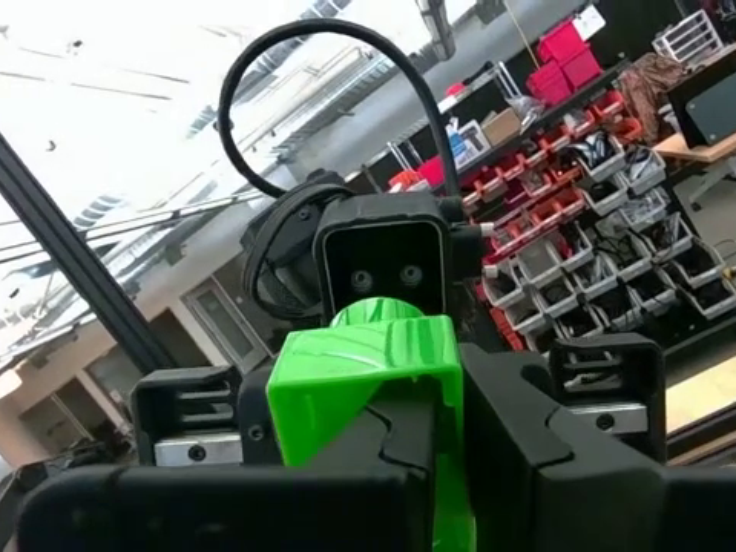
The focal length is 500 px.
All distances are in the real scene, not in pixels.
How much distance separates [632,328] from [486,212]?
2.577 ft

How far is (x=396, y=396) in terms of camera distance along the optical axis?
0.077 m

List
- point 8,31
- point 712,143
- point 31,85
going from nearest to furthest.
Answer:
point 712,143, point 8,31, point 31,85

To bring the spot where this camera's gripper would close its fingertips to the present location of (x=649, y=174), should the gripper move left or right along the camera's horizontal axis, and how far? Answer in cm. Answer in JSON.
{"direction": "right", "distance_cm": 106.7}

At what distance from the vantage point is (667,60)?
10.830 feet

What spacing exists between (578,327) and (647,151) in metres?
0.767

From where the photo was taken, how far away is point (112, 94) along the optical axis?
364.4 cm

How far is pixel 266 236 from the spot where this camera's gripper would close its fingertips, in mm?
160

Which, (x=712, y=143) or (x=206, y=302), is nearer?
(x=712, y=143)

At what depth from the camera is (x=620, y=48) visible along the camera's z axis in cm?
395.3

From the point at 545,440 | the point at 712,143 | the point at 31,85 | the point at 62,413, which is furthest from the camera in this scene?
the point at 62,413

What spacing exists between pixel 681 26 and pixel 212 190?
429.9 cm

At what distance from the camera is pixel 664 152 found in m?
2.012

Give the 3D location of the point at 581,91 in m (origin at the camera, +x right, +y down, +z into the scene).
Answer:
(0.836, -0.721, 1.892)

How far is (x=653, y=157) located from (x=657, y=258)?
1.310 ft

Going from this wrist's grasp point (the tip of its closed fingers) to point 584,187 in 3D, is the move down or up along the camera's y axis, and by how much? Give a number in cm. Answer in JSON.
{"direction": "up", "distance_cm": 37.5}

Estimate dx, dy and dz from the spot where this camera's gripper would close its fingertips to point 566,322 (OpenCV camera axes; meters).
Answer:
(0.851, 0.185, 2.010)

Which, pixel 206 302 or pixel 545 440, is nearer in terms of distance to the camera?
pixel 545 440

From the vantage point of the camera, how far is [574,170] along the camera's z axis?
6.445 feet

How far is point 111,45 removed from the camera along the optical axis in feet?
10.706

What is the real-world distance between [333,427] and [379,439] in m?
0.020

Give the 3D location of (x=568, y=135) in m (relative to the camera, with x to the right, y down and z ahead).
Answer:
(0.798, -0.558, 1.934)

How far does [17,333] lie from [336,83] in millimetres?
3637

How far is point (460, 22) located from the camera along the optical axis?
4.408 meters

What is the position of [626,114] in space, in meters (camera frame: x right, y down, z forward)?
(1.031, -0.645, 1.921)

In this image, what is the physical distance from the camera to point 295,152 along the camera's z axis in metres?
5.006
